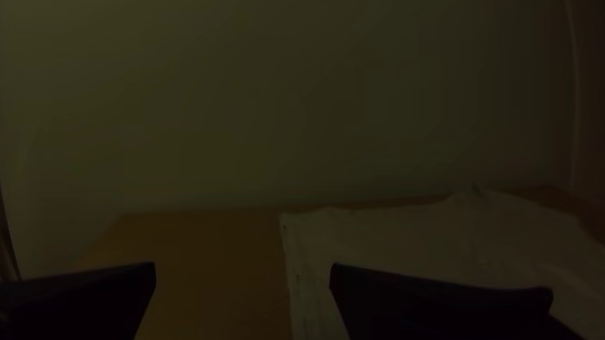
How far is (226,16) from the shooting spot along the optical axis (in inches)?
19.15

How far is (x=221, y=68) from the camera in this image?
509mm

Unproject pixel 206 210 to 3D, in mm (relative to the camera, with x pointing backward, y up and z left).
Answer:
(-523, -73, 173)

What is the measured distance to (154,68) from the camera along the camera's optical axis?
479 mm

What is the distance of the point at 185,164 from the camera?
53.5 centimetres

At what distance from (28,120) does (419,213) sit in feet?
2.64

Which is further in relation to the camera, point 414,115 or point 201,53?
point 414,115

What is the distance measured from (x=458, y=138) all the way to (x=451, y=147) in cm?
3.0

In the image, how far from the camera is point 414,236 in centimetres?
42.3

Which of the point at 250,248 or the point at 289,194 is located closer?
the point at 250,248

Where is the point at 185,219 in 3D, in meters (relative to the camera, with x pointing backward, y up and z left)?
(-0.480, -0.083, 0.198)

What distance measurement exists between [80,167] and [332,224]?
50.0 cm

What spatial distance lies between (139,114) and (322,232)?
1.271 ft

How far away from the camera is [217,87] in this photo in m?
0.52

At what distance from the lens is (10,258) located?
48.2 centimetres

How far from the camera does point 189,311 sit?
0.837ft

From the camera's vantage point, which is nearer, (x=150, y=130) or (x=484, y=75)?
(x=150, y=130)

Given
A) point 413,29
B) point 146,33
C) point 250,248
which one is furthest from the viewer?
point 413,29

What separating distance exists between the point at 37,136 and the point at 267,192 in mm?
511

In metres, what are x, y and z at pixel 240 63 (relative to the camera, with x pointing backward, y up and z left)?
(-0.515, 0.195, 0.106)

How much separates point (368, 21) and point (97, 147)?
23.43 inches

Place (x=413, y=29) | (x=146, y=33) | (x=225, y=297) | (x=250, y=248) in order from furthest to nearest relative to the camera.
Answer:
(x=413, y=29)
(x=146, y=33)
(x=250, y=248)
(x=225, y=297)

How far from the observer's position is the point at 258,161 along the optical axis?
566 mm
